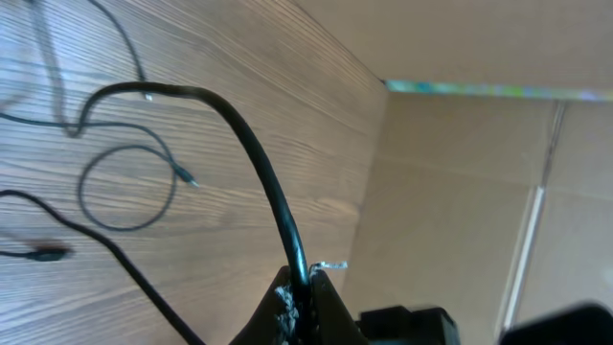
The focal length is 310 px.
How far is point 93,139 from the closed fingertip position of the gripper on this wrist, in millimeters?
396

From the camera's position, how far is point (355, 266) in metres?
0.983

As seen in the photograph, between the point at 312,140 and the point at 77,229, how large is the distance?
0.476 meters

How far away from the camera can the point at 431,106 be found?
35.57 inches

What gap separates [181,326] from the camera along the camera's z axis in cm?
53.5

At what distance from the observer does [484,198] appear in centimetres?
79.3

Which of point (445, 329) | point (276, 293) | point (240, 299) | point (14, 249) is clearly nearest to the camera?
point (276, 293)

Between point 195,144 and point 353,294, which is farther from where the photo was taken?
point 353,294

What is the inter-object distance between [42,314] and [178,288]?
0.180 meters

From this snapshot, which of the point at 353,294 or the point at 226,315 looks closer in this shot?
the point at 226,315

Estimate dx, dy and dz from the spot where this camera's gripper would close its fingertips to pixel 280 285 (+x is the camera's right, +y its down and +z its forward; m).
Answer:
(-0.006, -0.005, -0.017)

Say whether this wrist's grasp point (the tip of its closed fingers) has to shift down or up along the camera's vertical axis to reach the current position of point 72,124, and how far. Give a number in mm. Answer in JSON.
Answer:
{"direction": "up", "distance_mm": 91}

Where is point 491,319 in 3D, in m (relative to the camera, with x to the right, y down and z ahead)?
(0.450, 0.358, 0.753)

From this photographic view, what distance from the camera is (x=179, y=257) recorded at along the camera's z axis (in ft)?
1.667

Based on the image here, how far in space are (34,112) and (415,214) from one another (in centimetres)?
84.3

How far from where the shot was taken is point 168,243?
48.7cm

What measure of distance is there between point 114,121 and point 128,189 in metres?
0.094

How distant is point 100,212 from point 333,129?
534 millimetres

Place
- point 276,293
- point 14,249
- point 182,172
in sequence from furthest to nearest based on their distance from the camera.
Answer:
1. point 182,172
2. point 14,249
3. point 276,293

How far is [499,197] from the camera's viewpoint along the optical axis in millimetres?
773

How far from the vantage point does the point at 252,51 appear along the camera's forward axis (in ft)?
1.785

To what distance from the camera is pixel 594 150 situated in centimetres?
67.7

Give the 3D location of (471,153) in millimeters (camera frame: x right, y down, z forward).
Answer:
(437, -51, 824)

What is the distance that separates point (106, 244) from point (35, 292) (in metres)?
0.085

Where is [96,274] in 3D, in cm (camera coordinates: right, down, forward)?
(-28.3, 13.6, 41.3)

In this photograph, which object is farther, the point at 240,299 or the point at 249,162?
the point at 240,299

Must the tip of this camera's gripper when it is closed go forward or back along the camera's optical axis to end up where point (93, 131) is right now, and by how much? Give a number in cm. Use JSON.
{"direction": "forward", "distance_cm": 28.4}
